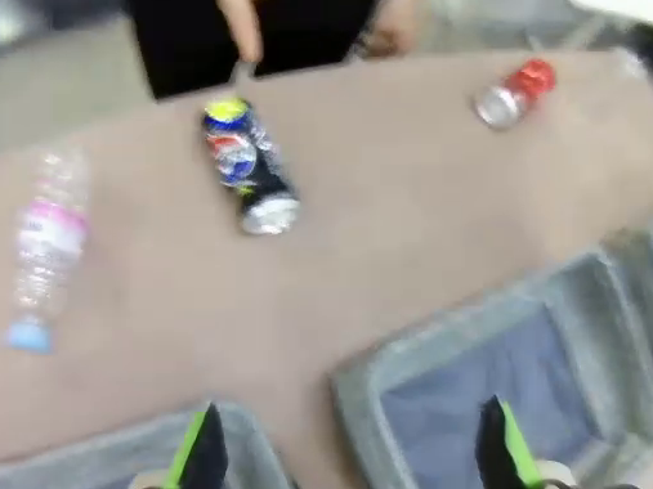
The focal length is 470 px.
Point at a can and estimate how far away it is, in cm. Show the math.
Pixel: (245, 153)
Edge pixels: (221, 177), (278, 154)
Size in the image = sqrt((278 - 221)^2 + (177 - 154)^2) = 61 px
Real size: about 5.1 cm
Distance from the camera = focal length * real size / size in the image = 470 * 5.1 / 61 = 39.3 cm
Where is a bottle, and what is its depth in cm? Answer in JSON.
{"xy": [53, 220], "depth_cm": 30.8}
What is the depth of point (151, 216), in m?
0.379
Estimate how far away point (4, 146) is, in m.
1.207
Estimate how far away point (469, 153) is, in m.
0.476
